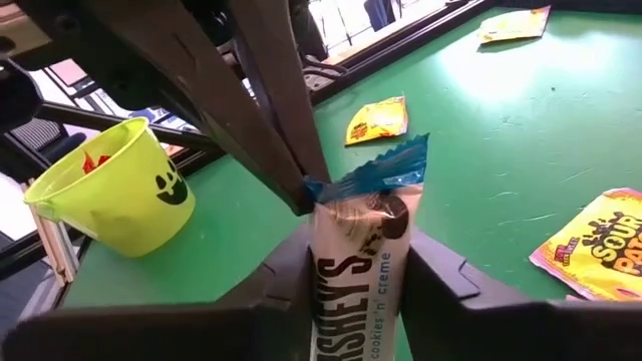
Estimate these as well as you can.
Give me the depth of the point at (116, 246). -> approximately 370 millimeters
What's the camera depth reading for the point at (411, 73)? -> approximately 465 millimeters
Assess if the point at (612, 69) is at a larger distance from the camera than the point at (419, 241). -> yep
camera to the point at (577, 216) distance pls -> approximately 207 millimeters
